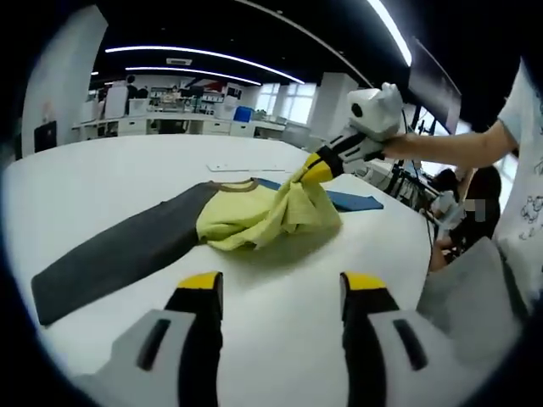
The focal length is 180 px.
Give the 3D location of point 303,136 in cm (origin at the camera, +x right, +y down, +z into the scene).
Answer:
(38.5, -101.3, 275.0)

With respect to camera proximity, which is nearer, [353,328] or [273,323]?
[353,328]

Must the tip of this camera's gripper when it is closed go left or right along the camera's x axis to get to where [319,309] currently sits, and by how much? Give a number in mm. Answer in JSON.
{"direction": "right", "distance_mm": 53}

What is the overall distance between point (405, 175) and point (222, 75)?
677.7cm

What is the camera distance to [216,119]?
216.9cm

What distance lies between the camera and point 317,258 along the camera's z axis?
0.919 feet

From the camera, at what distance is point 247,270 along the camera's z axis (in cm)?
22.5

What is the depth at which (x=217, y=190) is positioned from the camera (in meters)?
0.391

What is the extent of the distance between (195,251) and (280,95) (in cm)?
696.7

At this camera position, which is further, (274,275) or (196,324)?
(274,275)

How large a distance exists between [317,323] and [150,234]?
0.264 metres

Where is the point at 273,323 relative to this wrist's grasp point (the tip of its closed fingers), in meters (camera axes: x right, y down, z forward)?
(-0.004, 0.087, 0.038)

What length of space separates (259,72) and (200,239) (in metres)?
7.048

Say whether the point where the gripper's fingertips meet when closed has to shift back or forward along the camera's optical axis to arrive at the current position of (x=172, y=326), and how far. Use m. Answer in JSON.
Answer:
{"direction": "back", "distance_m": 0.076}

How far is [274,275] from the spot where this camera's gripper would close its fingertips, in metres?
0.117

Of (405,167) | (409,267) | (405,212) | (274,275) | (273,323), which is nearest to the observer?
(273,323)

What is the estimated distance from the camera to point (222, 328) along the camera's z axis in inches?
5.57

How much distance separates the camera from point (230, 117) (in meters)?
2.384

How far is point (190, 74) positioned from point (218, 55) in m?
1.878

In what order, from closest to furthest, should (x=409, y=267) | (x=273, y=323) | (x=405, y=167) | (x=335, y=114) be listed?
(x=273, y=323)
(x=409, y=267)
(x=405, y=167)
(x=335, y=114)

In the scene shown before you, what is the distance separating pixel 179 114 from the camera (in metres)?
2.103

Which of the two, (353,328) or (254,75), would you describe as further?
(254,75)

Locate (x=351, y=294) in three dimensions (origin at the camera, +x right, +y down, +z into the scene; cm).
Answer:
(3.8, 5.1, 7.9)

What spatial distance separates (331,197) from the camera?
538 millimetres

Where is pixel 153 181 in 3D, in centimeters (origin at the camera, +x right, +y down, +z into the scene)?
(-31.1, -4.4, 36.2)

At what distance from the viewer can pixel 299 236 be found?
32.2 centimetres

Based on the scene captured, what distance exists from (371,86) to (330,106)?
1469 millimetres
